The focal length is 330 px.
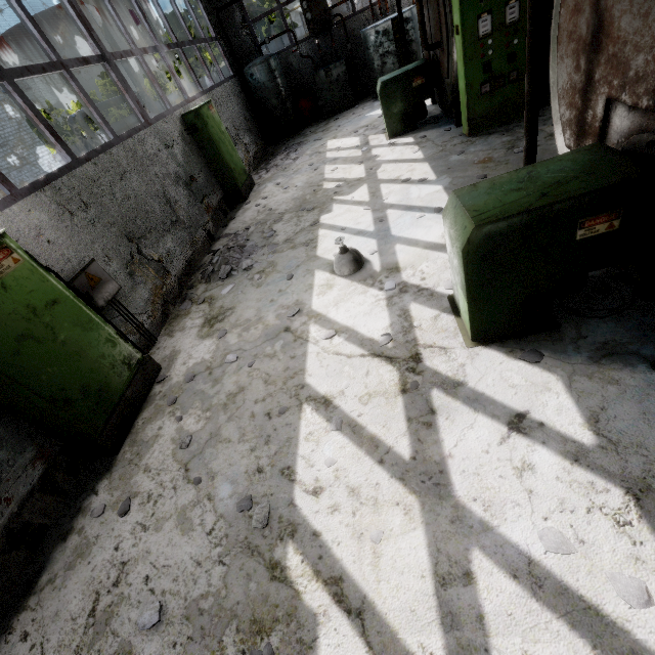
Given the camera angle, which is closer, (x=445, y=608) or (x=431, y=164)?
(x=445, y=608)

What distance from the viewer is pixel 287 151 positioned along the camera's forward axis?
12039mm

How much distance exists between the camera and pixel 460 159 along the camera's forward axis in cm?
652

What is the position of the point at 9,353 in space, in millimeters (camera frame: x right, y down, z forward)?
(-3205, 263, 3303)

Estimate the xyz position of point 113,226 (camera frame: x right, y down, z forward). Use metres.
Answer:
(-3.60, -1.69, 5.50)

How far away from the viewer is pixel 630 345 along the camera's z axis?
9.12 feet

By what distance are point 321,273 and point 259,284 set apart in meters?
1.25

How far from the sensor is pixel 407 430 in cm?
296

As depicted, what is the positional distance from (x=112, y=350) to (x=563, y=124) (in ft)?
19.6

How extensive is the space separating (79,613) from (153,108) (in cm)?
2045

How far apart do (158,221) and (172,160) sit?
1.99 metres

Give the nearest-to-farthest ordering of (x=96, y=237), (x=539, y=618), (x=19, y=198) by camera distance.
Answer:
(x=539, y=618)
(x=19, y=198)
(x=96, y=237)

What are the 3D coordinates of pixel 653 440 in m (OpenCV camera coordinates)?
(2.26, 0.78, 2.27)

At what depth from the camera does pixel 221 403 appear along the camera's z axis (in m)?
4.07

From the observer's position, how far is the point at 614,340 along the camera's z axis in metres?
2.86

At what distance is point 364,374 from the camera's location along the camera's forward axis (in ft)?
11.8

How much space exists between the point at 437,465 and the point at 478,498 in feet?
1.20

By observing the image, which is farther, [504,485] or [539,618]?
[504,485]

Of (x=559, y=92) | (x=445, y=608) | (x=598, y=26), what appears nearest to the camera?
(x=445, y=608)

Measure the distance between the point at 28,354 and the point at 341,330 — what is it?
3.43 m

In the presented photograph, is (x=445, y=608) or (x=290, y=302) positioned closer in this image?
(x=445, y=608)

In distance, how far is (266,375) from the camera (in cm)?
414

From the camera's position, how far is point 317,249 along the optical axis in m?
6.01
